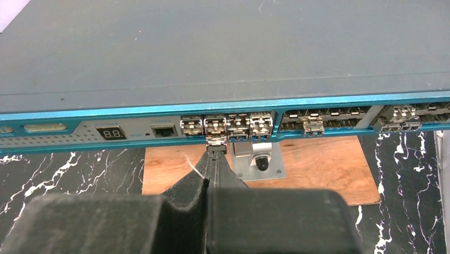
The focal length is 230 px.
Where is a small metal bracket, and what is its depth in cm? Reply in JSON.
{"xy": [247, 151], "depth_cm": 39.3}
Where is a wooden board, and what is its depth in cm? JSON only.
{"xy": [325, 164], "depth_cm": 45.0}
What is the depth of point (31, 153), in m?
0.166
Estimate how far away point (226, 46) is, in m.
0.170
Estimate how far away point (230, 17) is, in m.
0.193
